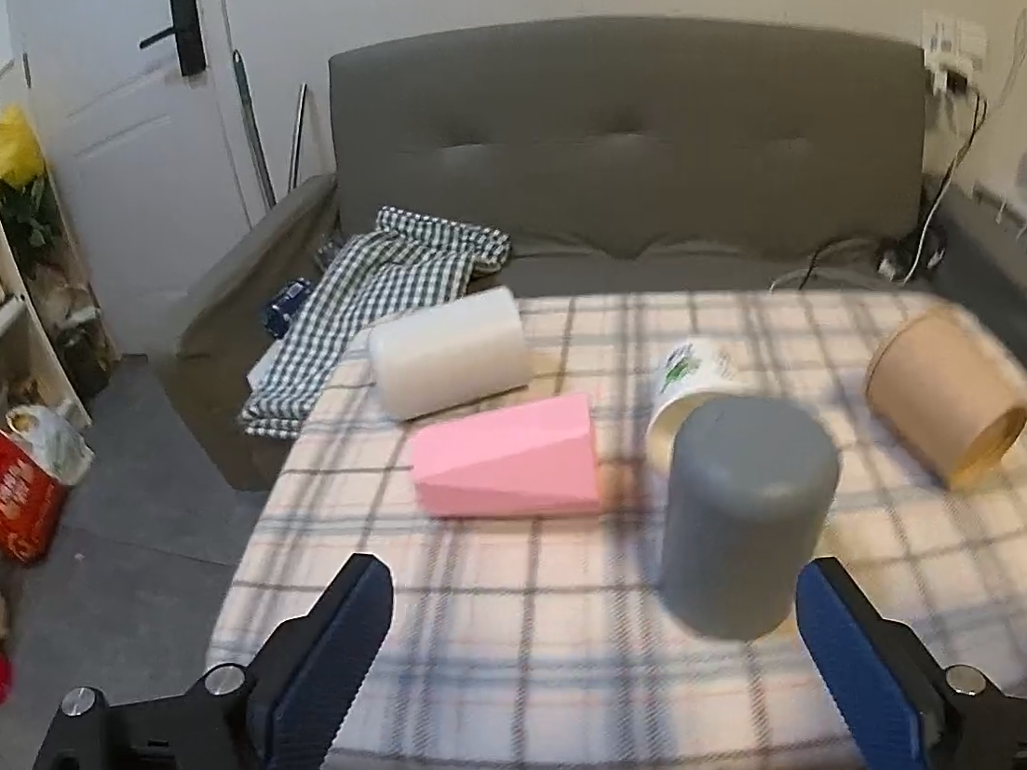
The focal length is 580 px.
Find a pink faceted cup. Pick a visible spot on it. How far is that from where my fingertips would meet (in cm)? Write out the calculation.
Where the fingertips would meet: at (591, 557), depth ≈ 13.1 cm
Pink faceted cup: at (512, 458), depth ≈ 28.3 cm
Ahead = object depth - fingertip depth = 28.3 - 13.1 = 15.2 cm
Right of the fingertips ≈ -3.9 cm
Down from the fingertips ≈ -1.0 cm
Total distance = sqrt(ahead^2 + right^2 + down^2) = sqrt(15.2^2 + (-3.9)^2 + (-1.0)^2) = 15.7 cm
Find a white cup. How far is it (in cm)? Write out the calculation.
Location: (448, 353)
Edge pixels: (374, 378), (525, 333)
Apparent size = sqrt((525 - 374)^2 + (378 - 333)^2) = 158 px
Real size ≈ 10.2 cm
Distance from the camera = focal length * real size / apparent size = 580 * 10.2 / 158 = 37.4 cm
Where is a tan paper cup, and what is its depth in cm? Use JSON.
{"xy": [949, 398], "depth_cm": 28.8}
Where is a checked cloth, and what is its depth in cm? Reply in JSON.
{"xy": [390, 281], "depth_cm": 86.8}
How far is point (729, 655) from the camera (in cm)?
24.5
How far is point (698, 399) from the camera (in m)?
0.293
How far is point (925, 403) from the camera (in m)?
0.300
